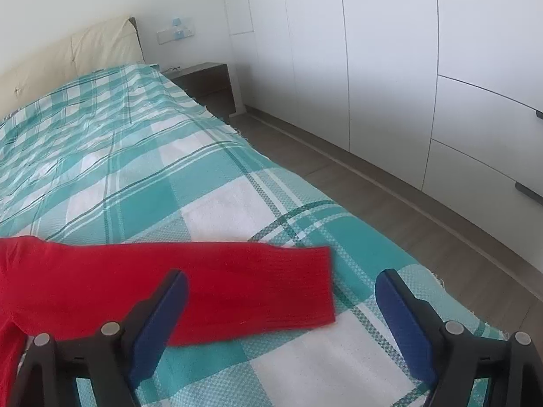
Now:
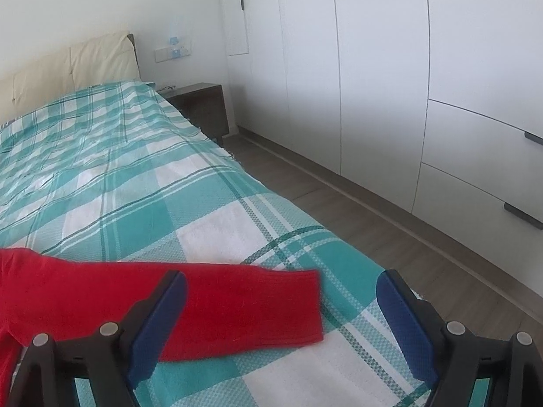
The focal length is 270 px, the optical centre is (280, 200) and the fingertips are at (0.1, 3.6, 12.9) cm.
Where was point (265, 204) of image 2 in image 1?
[273, 179]
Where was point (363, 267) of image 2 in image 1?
[376, 243]
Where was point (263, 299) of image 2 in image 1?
[271, 279]
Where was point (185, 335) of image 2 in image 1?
[191, 318]
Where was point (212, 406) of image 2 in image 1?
[217, 394]
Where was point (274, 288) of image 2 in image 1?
[282, 266]
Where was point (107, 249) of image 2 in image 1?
[110, 231]
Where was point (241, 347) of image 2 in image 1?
[249, 330]
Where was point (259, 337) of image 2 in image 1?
[267, 319]
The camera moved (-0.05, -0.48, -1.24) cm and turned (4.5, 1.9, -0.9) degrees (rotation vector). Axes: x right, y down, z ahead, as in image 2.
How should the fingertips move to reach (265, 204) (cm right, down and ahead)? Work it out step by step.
In image 1: (273, 179)
Lens distortion: small
Without the rotation = (273, 179) rotated by (-4.5, -1.9, 0.9) degrees = (264, 200)
Parallax in y = 200 - 204 = -4 px, too small to triangulate
Depth ≈ 30.2 cm
Right of the camera = (x - centre x) × depth / focal length = (265 - 280) × 30.2 / 270 = -1.7 cm
Down from the camera = (y - centre y) × depth / focal length = (204 - 200) × 30.2 / 270 = 0.4 cm
From the fingertips = (right, down, depth) - fingertips = (-1.7, 0.4, 30.2) - (0.1, 3.6, 12.9) = (-1.8, -3.2, 17.3) cm
Between the fingers? no
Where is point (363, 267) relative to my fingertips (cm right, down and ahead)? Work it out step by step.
In image 1: (376, 243)
Lens distortion: small
Without the rotation = (376, 243) rotated by (-4.5, -1.9, 0.9) degrees = (367, 266)
Parallax in x = 367 - 363 = 4 px, too small to triangulate
Depth ≈ 22.9 cm
Right of the camera ≈ 7.5 cm
Down from the camera ≈ 6.0 cm
From the fingertips = (right, down, depth) - fingertips = (7.5, 6.0, 22.9) - (0.1, 3.6, 12.9) = (7.4, 2.4, 10.0) cm
Between the fingers? no
